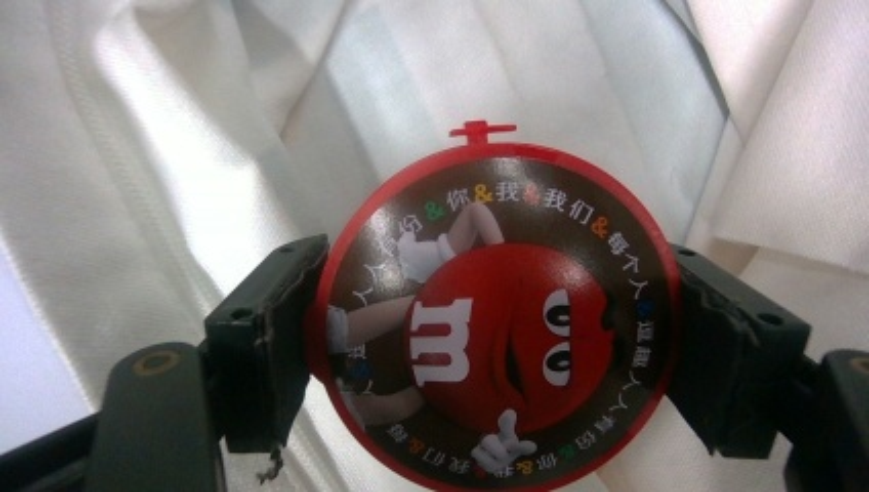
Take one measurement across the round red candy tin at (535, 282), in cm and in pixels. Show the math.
Real size ≈ 6.5 cm
Edges: (369, 449), (627, 191)
Apparent size = √((627 - 369)² + (449 - 191)²) = 365 px
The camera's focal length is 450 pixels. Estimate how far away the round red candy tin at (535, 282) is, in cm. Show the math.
Depth = focal length · real size / apparent size = 450 · 6.5 / 365 = 8.0 cm
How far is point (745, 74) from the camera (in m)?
0.16
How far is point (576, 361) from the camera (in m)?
0.08
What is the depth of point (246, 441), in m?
0.07
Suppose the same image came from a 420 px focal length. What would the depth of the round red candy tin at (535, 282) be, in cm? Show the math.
Depth = focal length · real size / apparent size = 420 · 6.5 / 365 = 7.5 cm
